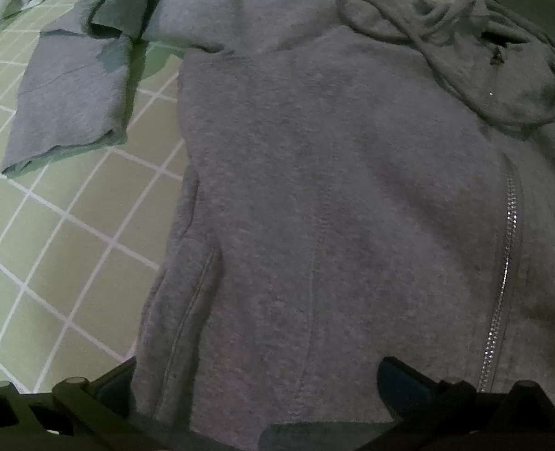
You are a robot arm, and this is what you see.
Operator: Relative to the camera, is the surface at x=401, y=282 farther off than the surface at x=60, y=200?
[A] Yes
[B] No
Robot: B
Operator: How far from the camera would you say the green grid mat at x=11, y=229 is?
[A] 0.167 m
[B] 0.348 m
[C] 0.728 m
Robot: A
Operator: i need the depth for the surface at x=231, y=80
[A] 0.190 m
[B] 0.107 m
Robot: A
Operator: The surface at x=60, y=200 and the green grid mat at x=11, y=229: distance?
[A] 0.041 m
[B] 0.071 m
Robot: A
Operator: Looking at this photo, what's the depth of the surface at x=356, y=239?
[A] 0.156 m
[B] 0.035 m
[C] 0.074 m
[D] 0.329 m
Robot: A
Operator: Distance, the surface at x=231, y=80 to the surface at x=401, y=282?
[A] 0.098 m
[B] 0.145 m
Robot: B
